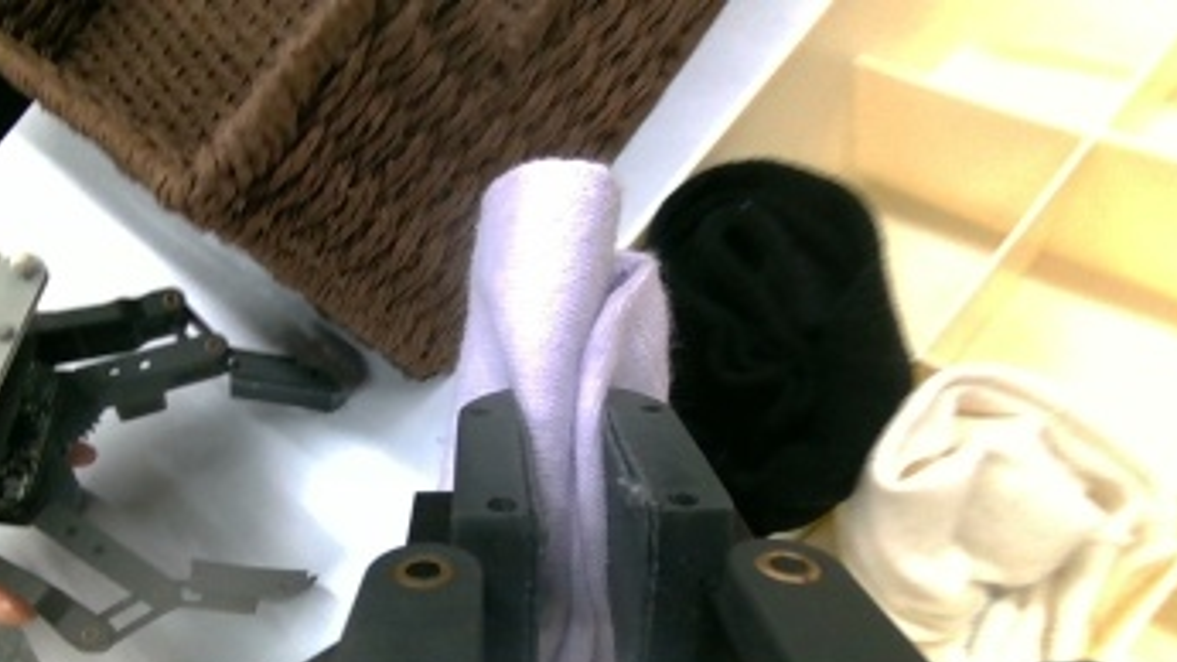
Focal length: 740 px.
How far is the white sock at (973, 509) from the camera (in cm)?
14.0
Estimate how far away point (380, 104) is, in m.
0.188
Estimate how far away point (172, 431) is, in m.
0.315
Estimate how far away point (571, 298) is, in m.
0.093
